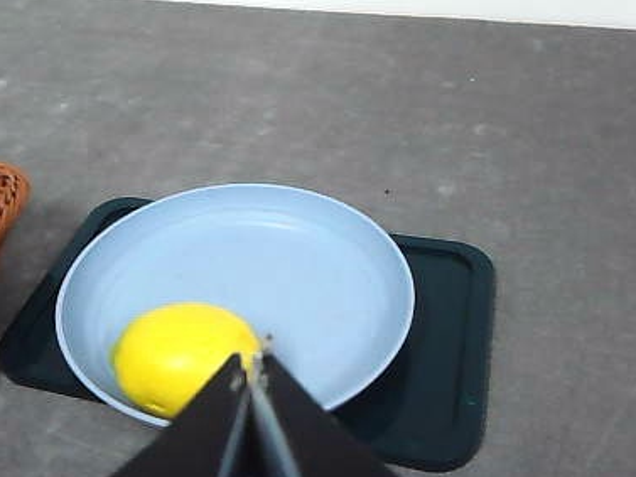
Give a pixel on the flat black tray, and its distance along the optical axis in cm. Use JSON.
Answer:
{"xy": [447, 331], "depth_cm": 43.7}

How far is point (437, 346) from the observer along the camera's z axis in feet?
1.406

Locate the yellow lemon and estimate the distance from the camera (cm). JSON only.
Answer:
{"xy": [177, 354], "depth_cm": 35.3}

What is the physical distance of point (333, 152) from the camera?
58.0 cm

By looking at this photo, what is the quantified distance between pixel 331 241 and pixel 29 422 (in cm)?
20.3

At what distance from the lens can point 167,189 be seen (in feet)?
1.794

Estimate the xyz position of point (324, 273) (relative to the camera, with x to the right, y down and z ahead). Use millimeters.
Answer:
(4, 21, 460)

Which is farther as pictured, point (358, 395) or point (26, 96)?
point (26, 96)

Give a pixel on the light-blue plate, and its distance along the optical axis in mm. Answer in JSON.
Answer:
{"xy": [287, 263], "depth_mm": 469}

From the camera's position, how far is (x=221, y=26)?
75.3cm

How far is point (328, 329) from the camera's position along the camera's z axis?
430 millimetres

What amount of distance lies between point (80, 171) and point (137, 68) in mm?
162

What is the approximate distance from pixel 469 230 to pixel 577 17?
32.8 centimetres

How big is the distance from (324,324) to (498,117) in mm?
269

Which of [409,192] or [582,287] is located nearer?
[582,287]

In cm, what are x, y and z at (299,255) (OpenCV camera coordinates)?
(-1.2, 1.0, 47.2)

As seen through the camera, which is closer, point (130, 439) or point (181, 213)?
point (130, 439)

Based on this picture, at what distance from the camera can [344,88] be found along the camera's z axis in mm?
653

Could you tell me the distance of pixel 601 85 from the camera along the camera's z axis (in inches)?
25.53

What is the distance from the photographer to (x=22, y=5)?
2.625ft
